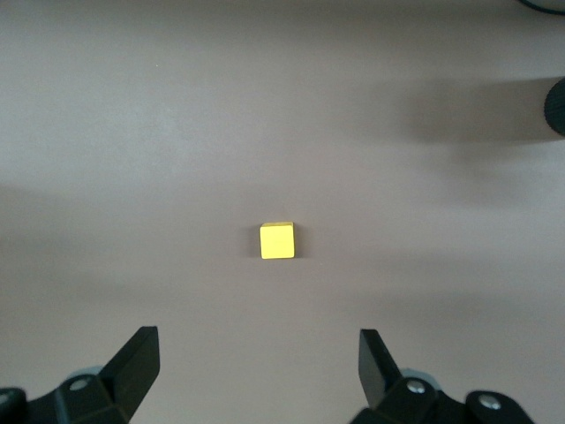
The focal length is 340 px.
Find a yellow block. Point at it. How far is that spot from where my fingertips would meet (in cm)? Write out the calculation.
Where the fingertips would meet: at (262, 337), depth ≈ 16.4 cm
Yellow block: at (275, 240), depth ≈ 51.9 cm
Ahead = object depth − fingertip depth = 51.9 − 16.4 = 35.5 cm
Right of the fingertips ≈ -0.3 cm
Down from the fingertips ≈ -1.8 cm
Total distance = √(ahead² + right² + down²) = √(35.5² + (-0.3)² + (-1.8)²) = 35.5 cm
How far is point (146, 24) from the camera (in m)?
0.546
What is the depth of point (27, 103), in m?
0.568
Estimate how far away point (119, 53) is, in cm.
55.3
